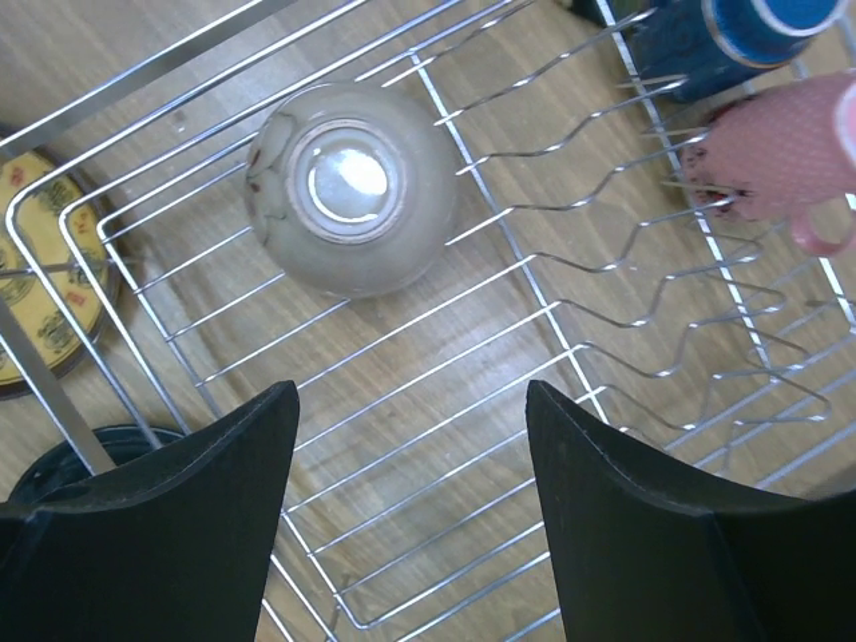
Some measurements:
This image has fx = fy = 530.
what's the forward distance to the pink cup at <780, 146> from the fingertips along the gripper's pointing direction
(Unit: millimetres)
roughly 139 millimetres
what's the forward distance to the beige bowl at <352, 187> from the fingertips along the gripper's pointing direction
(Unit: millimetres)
roughly 111 millimetres
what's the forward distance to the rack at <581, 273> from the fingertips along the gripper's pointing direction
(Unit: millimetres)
roughly 158 millimetres
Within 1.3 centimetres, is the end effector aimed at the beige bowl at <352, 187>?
nope
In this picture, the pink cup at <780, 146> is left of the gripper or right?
right
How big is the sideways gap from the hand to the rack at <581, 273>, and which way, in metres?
right 0.102 metres
